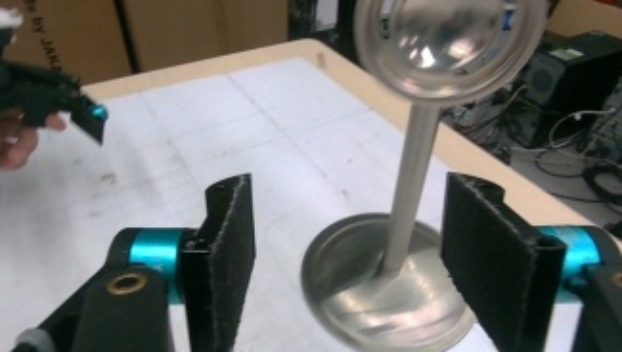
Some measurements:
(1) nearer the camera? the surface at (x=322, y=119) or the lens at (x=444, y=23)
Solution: It looks like the lens at (x=444, y=23) is nearer.
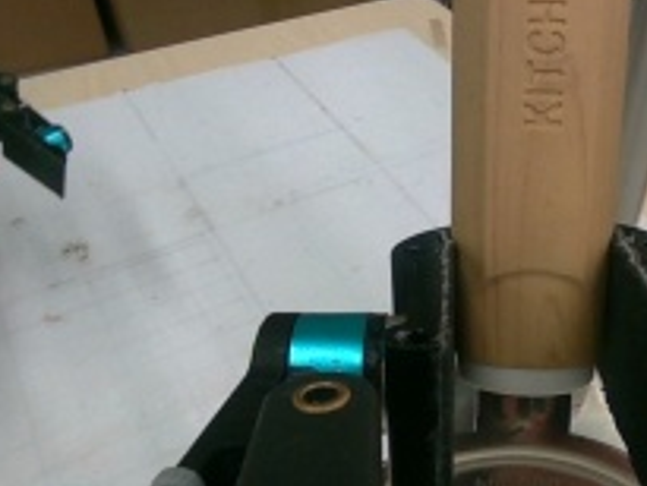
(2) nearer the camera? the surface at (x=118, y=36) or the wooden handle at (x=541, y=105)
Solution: It looks like the wooden handle at (x=541, y=105) is nearer.
